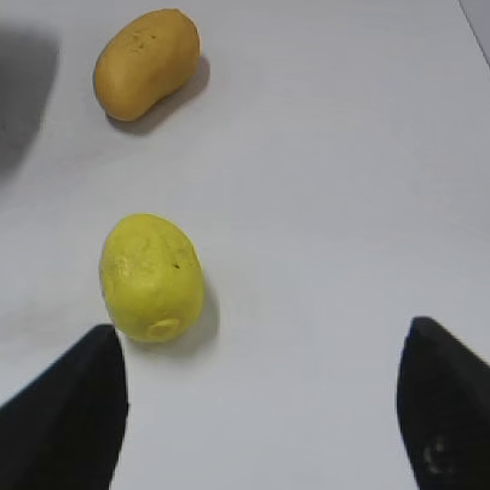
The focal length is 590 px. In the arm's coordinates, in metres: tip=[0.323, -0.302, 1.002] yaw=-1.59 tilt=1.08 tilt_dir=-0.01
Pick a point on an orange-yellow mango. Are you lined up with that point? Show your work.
Orange-yellow mango: pixel (147, 64)
Spot straight below the gripper: below the image
Offset right in the image ≈ -0.090 m
Offset up in the image ≈ 0.342 m
Image right, in the arm's axes = (cos(yaw), sin(yaw)) = (cos(-1.59), sin(-1.59)) = (-0.019, -1.000)
Image up, in the arm's axes = (-sin(yaw), cos(yaw)) = (1.000, -0.019)
Move = offset right × image right + offset up × image up = -0.090 × (-0.019, -1.000) + 0.342 × (1.000, -0.019) = (0.344, 0.084) m
Target = tip + move = (0.323, -0.302) + (0.344, 0.084) = (0.667, -0.218) m
Length of the move = √(0.344² + 0.084²) = 0.354 m
Lined up (within 0.02 m)? 0.354 ≥ 0.02, so no
